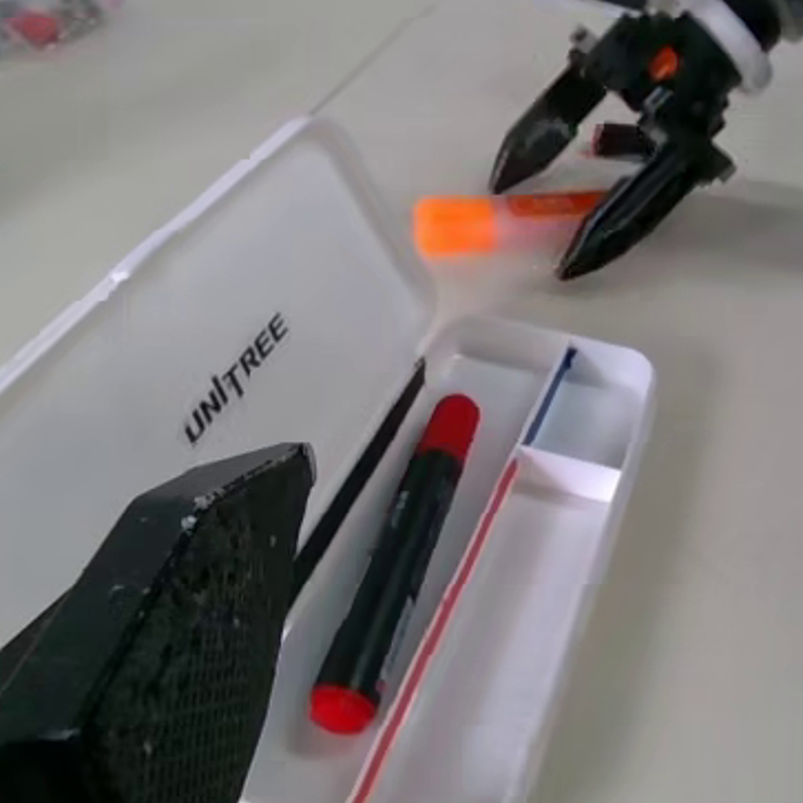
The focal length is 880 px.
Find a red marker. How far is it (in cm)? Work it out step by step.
Pixel: (392, 562)
Edge pixels: (372, 554), (424, 574)
Size in pixels = sqrt((424 - 372)^2 + (574 - 554)^2) = 56 px
True size: about 1.6 cm
Distance = focal length * true size / size in pixels = 880 * 1.6 / 56 = 25.1 cm
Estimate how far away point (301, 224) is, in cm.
28.5
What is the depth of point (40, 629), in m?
0.064
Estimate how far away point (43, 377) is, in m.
0.203
